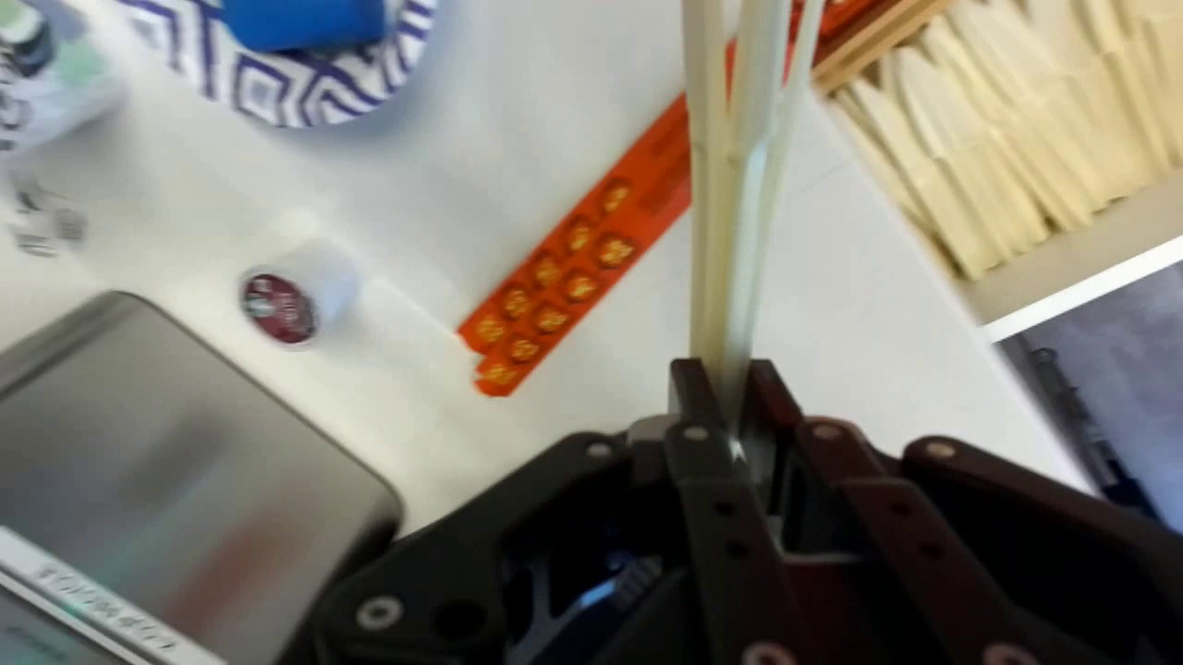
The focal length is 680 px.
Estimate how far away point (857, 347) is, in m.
0.333
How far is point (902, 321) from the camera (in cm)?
32.0
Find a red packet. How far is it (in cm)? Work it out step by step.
Location: (582, 263)
Opposite edges: (560, 222), (620, 279)
Apparent size = √((620 - 560)² + (279 - 222)²) = 83 px
True size ≈ 4.1 cm
Distance = focal length × true size / apparent size = 680 × 4.1 / 83 = 33.6 cm
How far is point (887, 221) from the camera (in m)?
0.296
